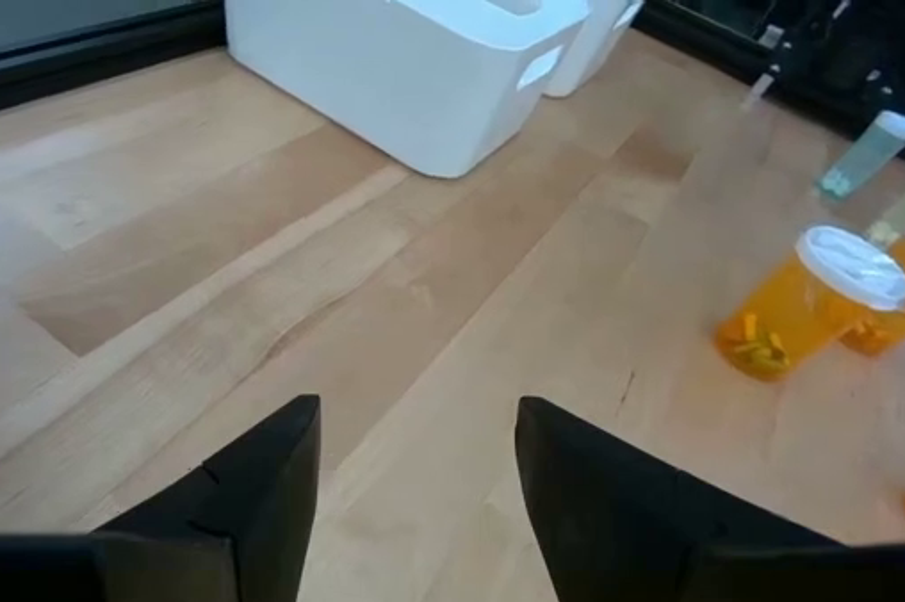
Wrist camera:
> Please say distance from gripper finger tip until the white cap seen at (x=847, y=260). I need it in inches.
9.4 inches
